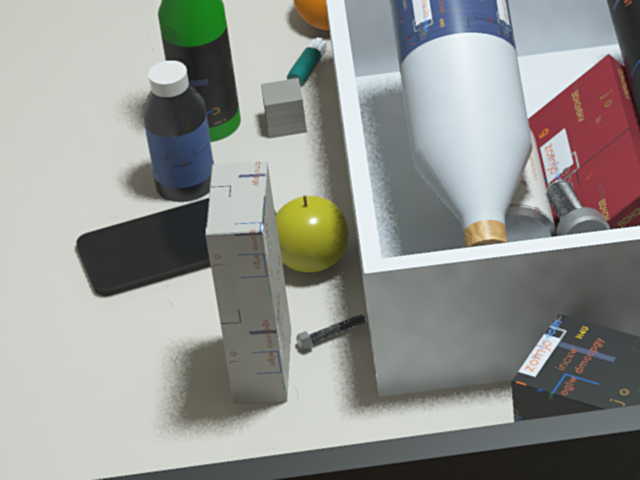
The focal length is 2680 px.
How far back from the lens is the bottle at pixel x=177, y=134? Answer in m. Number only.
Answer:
2.11
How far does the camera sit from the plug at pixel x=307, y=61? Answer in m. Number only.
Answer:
2.26
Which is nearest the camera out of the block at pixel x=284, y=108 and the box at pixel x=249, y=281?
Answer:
box
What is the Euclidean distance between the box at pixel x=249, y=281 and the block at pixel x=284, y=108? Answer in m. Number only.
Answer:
0.33
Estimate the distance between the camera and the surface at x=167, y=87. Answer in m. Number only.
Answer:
2.09
